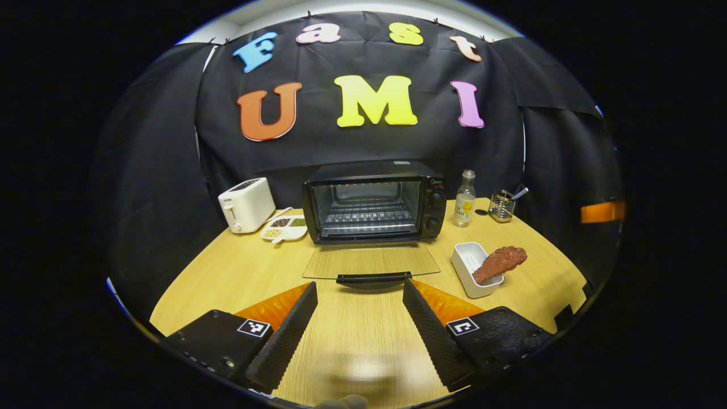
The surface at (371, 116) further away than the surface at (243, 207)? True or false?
true
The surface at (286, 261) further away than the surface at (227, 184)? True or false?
false
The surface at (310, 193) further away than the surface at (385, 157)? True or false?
false
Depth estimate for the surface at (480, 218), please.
51.7 cm
